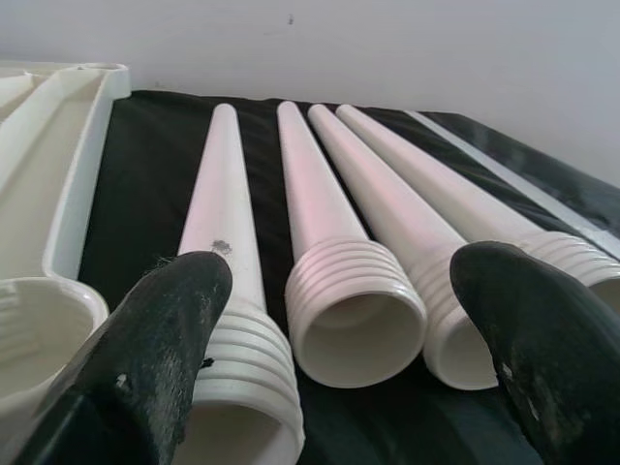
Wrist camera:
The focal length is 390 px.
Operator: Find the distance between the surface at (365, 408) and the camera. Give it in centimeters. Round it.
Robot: 15 cm
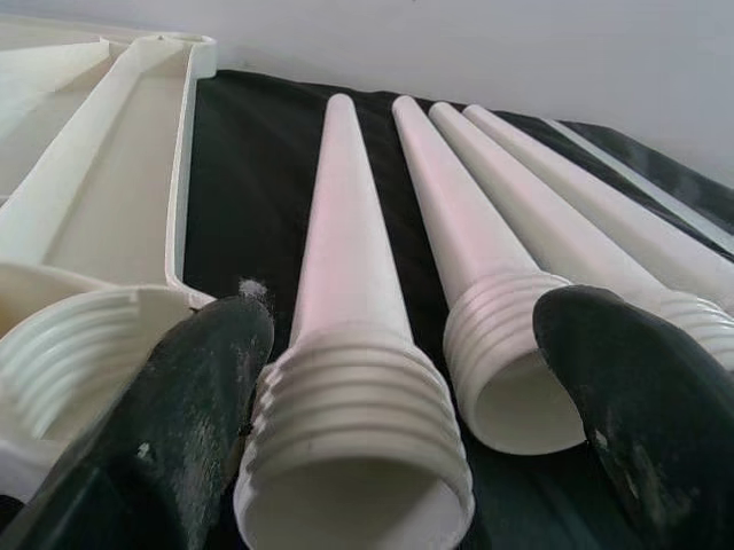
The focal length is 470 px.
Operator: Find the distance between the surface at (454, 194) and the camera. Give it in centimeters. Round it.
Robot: 25 cm
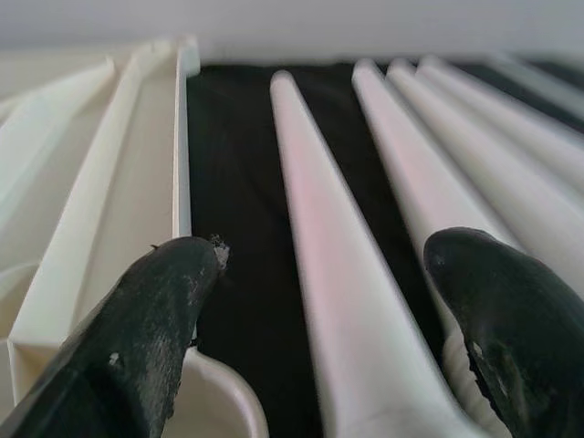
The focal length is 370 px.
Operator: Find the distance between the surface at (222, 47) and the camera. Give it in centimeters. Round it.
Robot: 49 cm
